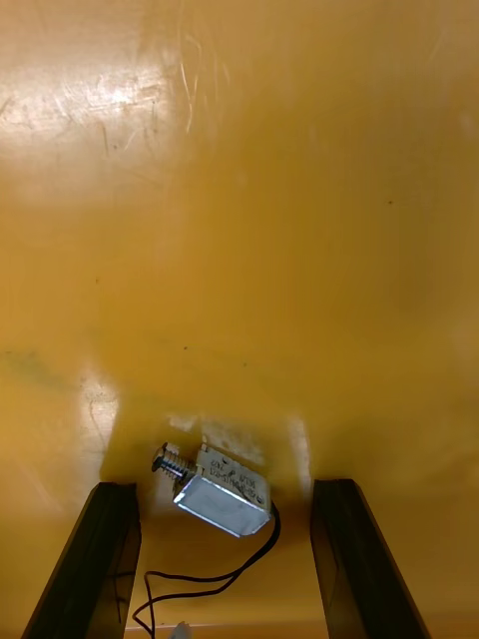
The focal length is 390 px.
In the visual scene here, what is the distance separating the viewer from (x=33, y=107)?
2.54 inches

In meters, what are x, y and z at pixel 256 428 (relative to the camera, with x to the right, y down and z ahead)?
(0.006, 0.027, 0.090)

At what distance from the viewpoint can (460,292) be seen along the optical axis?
0.075 metres

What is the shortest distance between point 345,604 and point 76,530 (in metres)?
0.056

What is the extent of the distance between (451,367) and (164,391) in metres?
0.061

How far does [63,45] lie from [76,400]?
6.8 cm

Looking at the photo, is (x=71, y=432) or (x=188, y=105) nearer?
(x=188, y=105)

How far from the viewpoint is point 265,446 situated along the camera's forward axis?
0.092 meters

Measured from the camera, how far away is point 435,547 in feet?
0.341

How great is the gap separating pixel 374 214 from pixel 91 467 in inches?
3.39

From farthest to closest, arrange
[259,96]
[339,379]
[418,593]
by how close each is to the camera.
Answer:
[418,593]
[339,379]
[259,96]

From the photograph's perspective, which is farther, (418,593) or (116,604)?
(418,593)

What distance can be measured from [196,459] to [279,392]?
26 mm

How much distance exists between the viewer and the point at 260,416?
88mm

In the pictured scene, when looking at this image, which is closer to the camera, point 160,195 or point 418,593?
point 160,195

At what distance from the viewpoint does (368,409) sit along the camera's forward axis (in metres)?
0.087

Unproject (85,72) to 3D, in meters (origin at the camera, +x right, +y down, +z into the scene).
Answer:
(-0.023, -0.038, 0.062)

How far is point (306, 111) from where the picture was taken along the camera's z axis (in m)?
0.064

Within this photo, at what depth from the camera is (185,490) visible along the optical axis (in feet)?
0.290

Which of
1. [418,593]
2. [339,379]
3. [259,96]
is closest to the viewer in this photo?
[259,96]

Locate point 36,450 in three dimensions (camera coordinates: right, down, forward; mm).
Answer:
(-47, 34, 94)

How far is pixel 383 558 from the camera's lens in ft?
0.245
